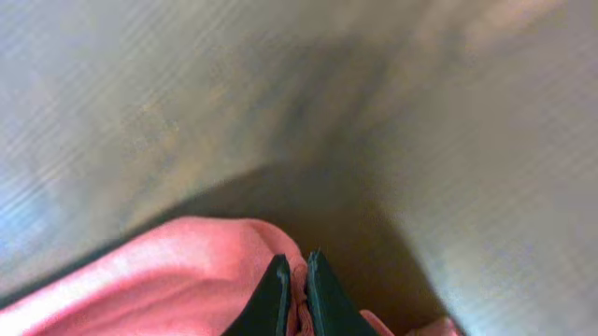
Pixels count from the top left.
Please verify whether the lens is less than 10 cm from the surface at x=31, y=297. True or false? False.
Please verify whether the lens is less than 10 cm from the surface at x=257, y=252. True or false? False.
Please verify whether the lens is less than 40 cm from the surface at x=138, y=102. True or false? True.
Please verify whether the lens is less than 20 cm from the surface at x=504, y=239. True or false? True.
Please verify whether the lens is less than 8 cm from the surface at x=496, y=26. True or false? False.
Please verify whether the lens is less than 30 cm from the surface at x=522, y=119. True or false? True.
